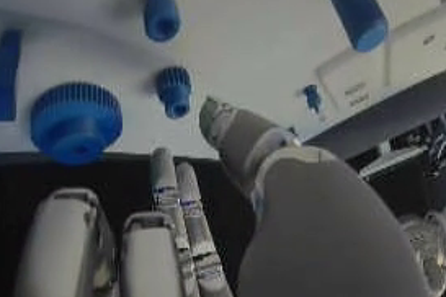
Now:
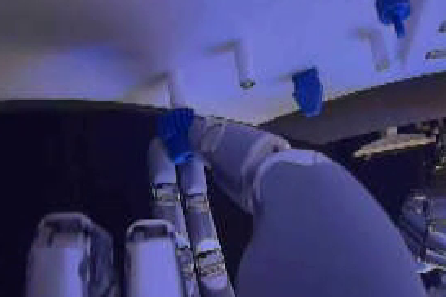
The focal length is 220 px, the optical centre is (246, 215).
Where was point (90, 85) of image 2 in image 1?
[182, 150]
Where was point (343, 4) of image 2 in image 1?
[296, 101]
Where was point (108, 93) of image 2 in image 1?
[188, 154]
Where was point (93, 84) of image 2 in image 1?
[184, 149]
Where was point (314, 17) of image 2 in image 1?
[284, 109]
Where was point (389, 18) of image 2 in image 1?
[313, 106]
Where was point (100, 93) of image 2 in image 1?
[184, 154]
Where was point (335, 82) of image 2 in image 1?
[307, 130]
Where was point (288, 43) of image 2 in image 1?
[275, 120]
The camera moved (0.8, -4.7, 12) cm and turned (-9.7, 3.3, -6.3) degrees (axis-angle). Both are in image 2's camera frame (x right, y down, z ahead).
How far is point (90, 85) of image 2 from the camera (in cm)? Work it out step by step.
Same point in image 1: (182, 150)
Lens distortion: too large to triangulate
Estimated depth ≈ 9.0 cm
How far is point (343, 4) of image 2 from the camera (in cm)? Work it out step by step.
Same point in image 1: (296, 101)
Lens distortion: too large to triangulate
Estimated depth ≈ 7.4 cm
